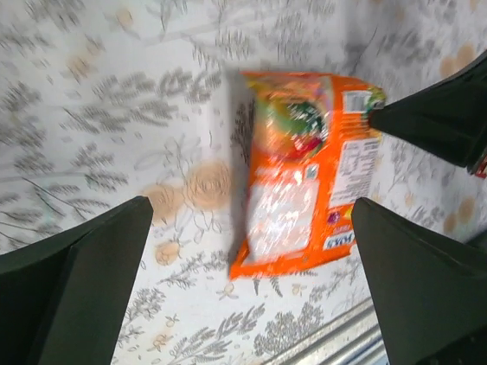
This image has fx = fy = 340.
In the camera image, with column numbers increasing leftward, does the packet at (x=315, y=144) have a larger or smaller column number than the gripper?

Smaller

If a wipe transition reveals the image starting from the right edge, is the gripper revealed before or after the packet at (x=315, y=144)?

After

